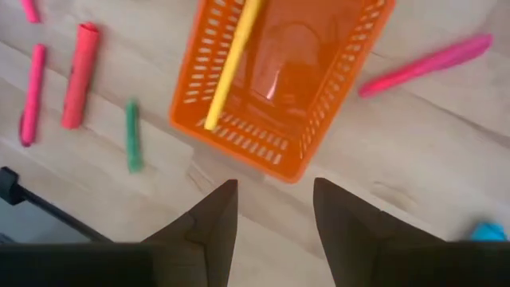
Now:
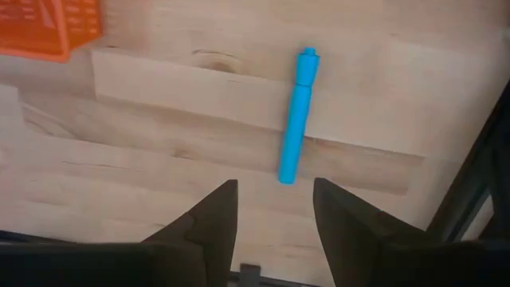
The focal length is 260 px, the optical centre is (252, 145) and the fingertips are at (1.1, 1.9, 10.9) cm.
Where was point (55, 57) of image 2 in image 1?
[288, 179]
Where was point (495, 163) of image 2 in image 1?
out of view
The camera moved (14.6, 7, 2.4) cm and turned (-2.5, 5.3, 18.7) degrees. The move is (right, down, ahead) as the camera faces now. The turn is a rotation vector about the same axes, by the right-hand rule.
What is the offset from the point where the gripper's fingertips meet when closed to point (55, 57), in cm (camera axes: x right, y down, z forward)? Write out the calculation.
In image 1: (288, 179)
Lens distortion: small
Without the rotation = (288, 179) rotated by (2.5, -5.3, -18.7) degrees = (271, 158)
Shift in x = 271 - 55 = 216 px
Pixels from centre = 271 - 252 = 19 px
Depth = (focal length × move right - pixels from centre × move ahead) / shift = (260 × 14.6 - 19 × 2.4) / 216 = (3796 - 45.6) / 216 = 3750.4 / 216 = 17.4 cm
Right of the camera ≈ -13.4 cm
Down from the camera ≈ -5.9 cm
Offset = (right, down, depth) - fingertips = (-13.4, -5.9, 17.4) - (1.1, 1.9, 10.9) = (-14.5, -7.8, 6.5) cm
Between the fingers? no
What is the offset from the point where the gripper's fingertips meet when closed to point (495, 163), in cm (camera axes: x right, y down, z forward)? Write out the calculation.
In image 1: out of view, so can't triangulate
Depth ≈ 22.4 cm
Right of the camera ≈ 21.1 cm
Down from the camera ≈ 1.5 cm
Offset = (right, down, depth) - fingertips = (21.1, 1.5, 22.4) - (1.1, 1.9, 10.9) = (20.0, -0.4, 11.5) cm
Between the fingers? no
